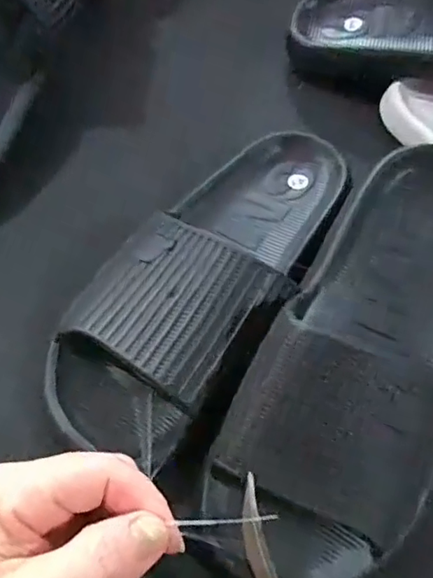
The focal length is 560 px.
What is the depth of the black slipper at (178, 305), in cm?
32.1
